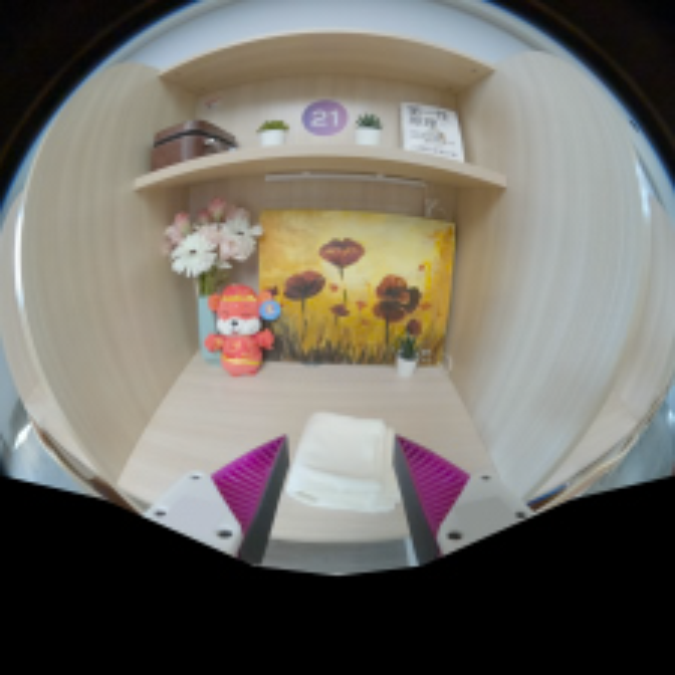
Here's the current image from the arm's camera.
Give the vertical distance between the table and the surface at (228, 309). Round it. Its height is 0.17 m.
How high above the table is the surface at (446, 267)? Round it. Its height is 0.27 m.
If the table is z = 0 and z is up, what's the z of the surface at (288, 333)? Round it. Its height is 0.09 m.
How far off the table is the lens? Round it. It's 0.40 m up.
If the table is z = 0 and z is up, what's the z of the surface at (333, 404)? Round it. Its height is 0.00 m.
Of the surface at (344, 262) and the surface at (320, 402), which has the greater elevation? It's the surface at (344, 262).
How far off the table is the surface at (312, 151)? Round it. It's 0.50 m up.
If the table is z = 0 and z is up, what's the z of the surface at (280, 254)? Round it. It's 0.28 m up.
